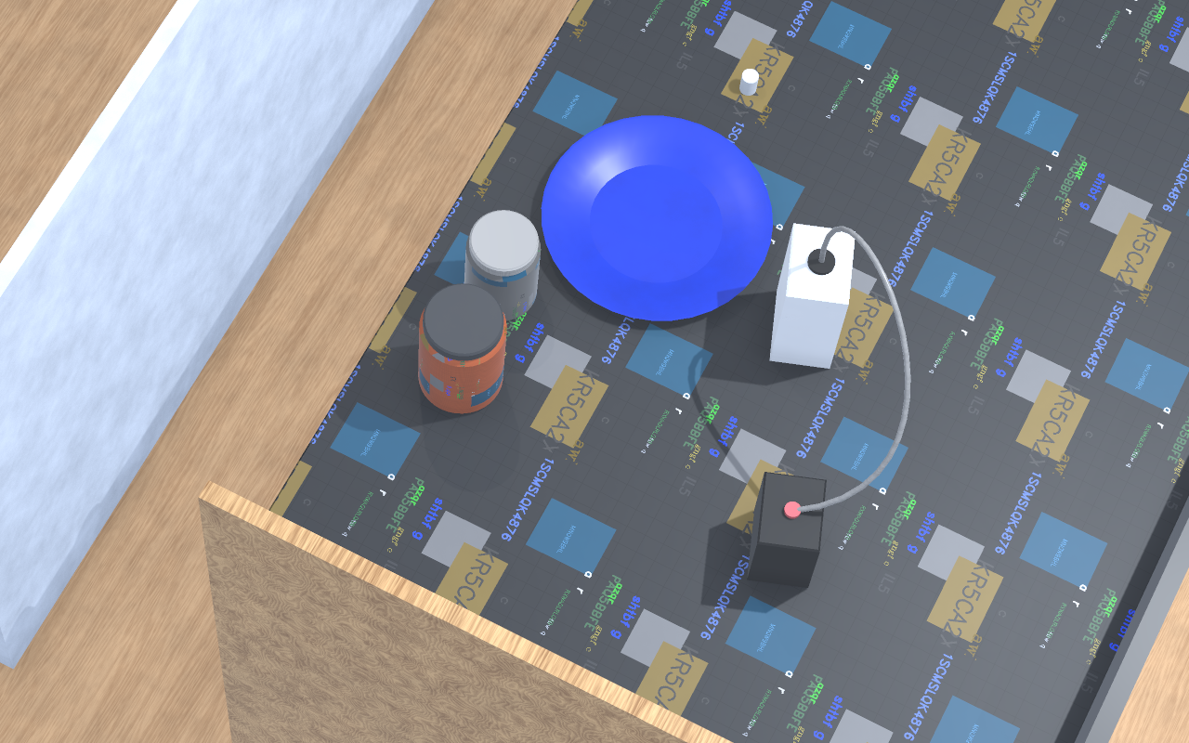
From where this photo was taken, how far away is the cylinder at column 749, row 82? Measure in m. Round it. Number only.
3.5
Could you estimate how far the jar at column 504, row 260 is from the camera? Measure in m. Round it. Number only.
3.3
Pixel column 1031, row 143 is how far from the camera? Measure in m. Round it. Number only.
3.5
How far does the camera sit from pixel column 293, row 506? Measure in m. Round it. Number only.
3.3
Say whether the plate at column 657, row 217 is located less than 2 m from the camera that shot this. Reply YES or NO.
NO
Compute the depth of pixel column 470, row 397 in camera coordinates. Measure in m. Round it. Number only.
3.3
